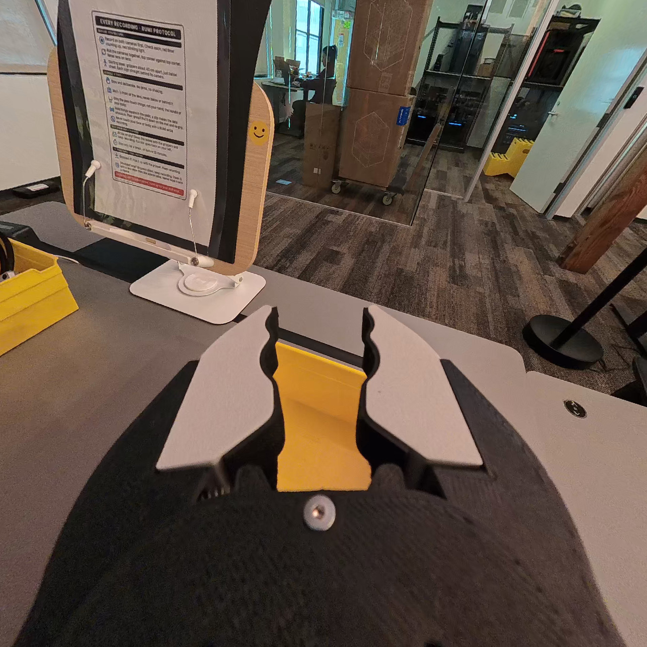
Q1. the depth at point [467, 395], in inches? No need to be exact.
A1. About 3 in from the camera.

Q2. the depth at point [633, 104], in inches? No need to be exact.
A2. About 97 in from the camera.

Q3. the depth at point [94, 499], in inches? No need to be exact.
A3. About 2 in from the camera.

Q4. the depth at point [384, 144], in inches? No need to be exact.
A4. About 101 in from the camera.

